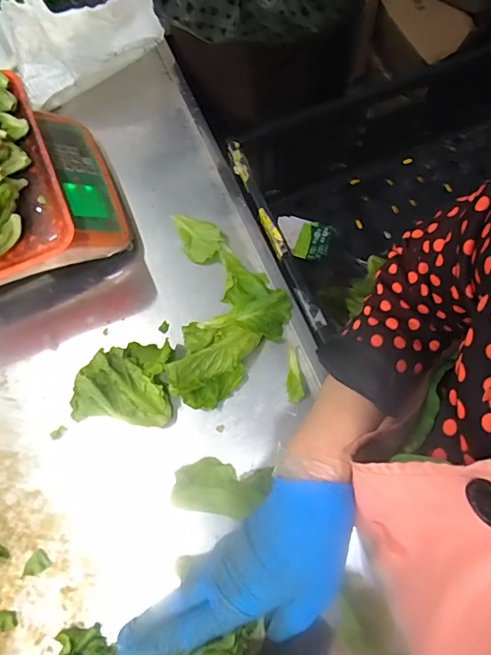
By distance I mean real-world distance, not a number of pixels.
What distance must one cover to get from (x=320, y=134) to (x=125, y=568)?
66.5 centimetres

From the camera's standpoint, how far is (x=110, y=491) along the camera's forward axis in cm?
60.7

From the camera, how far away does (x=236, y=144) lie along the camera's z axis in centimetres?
66.4

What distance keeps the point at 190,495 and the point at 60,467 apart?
0.165 m

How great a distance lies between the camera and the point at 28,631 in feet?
1.854

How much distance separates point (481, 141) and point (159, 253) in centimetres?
68.1

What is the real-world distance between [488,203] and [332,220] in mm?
594

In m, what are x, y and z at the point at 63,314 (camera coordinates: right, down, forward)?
(-0.242, -0.023, 0.661)

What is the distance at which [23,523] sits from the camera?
1.942 feet

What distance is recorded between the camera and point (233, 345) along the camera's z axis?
586 millimetres

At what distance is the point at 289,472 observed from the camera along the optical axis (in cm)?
36.3

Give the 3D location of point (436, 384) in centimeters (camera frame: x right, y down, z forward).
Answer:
(16.7, 4.6, 41.2)

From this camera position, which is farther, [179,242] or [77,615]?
[179,242]

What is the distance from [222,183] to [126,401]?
32.7 cm

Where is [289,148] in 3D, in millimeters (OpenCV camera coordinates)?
(75, -306, 767)

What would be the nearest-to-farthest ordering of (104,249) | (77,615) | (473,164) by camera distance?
(77,615)
(104,249)
(473,164)

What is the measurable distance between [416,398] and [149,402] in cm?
31.5

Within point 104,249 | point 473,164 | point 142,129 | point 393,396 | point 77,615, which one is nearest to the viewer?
point 393,396

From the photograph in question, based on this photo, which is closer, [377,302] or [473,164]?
[377,302]

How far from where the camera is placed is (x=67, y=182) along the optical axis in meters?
0.632

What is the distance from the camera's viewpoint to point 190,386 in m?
0.571

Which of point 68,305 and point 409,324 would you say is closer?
point 409,324

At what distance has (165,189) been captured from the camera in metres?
0.685
